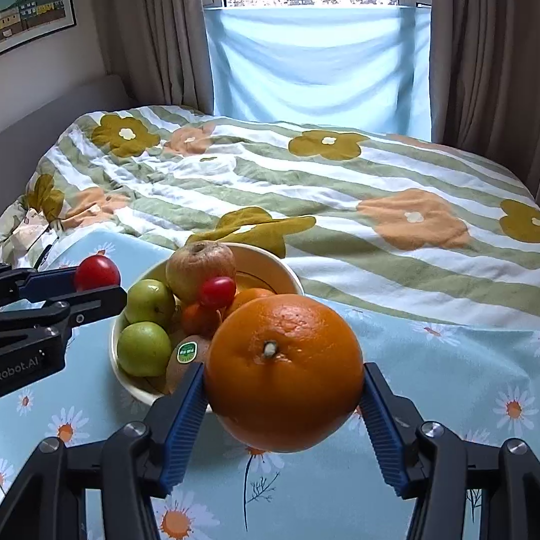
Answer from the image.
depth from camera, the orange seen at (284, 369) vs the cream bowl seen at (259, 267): closer
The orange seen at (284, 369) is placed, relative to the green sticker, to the right in this shot.
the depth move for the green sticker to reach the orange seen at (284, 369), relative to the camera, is closer
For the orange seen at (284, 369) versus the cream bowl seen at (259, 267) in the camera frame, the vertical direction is down.
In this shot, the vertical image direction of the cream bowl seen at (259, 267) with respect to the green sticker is up.
